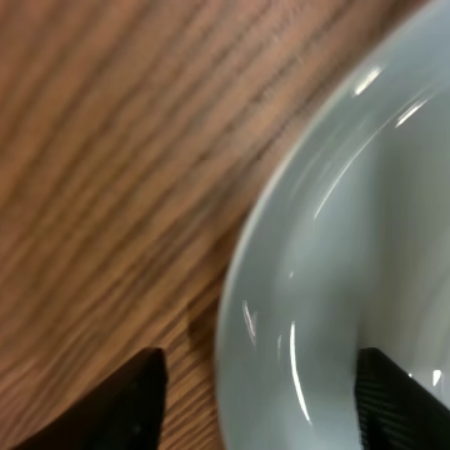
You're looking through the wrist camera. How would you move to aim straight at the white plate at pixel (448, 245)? Correction is 4.1cm right and 3.2cm up.
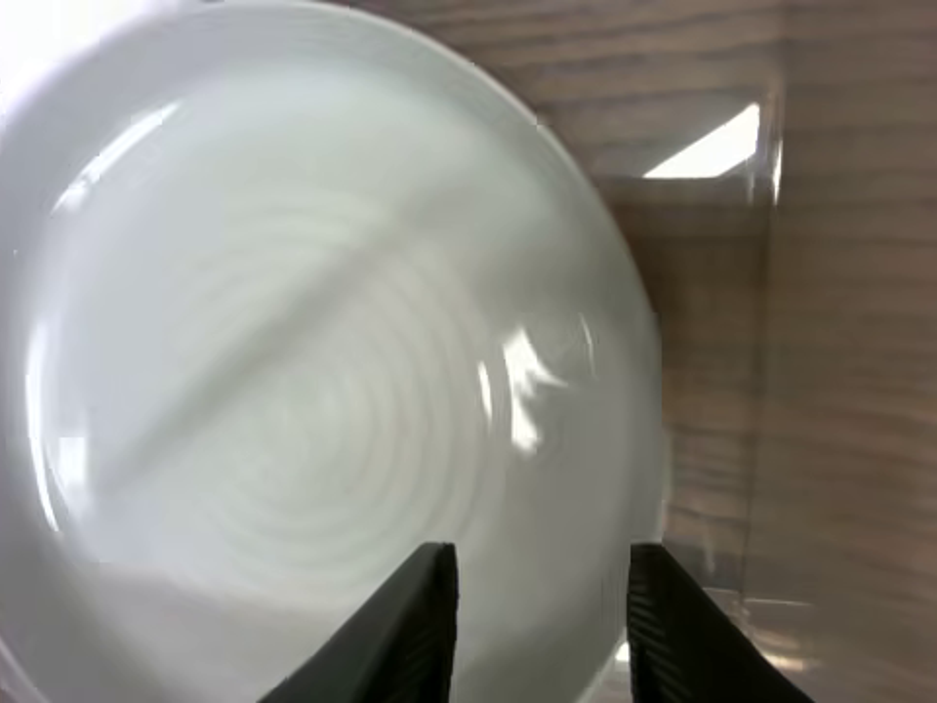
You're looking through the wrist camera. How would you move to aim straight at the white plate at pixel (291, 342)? Correction is 6.3cm left and 0.3cm up.
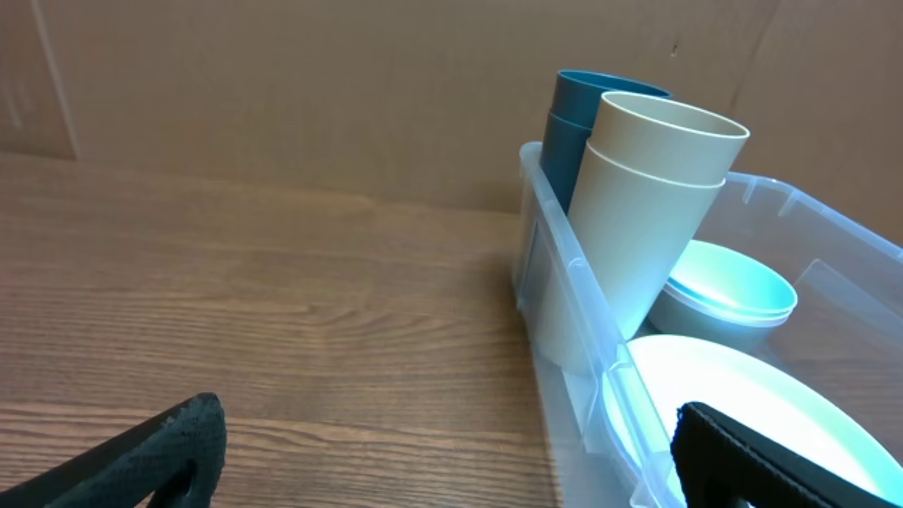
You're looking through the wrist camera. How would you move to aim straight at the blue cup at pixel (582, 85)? Correction is 9.5cm right and 3.6cm up.
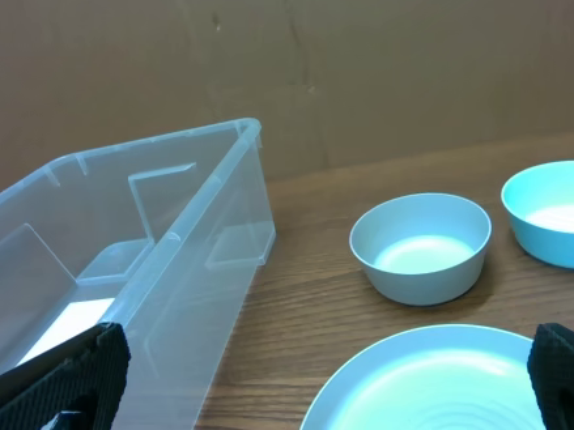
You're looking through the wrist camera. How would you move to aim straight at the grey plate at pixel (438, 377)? Correction is 7.7cm right and 16.1cm down.
